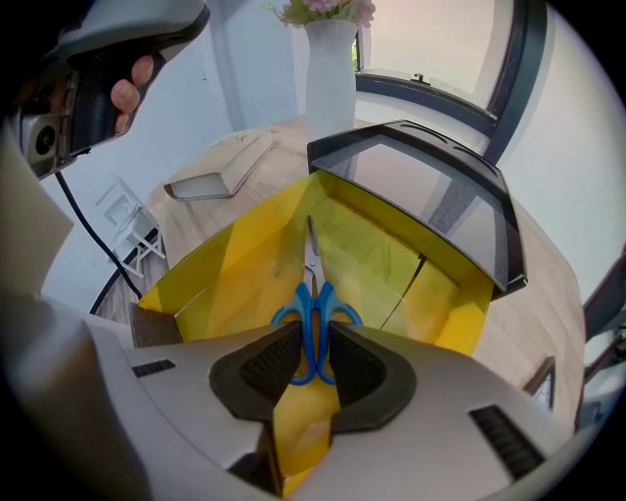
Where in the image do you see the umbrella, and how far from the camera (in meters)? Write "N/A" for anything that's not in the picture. N/A
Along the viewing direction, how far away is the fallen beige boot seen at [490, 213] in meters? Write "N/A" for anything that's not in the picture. N/A
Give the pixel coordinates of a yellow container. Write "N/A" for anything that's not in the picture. [412, 263]
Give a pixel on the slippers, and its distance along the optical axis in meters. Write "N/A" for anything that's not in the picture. N/A
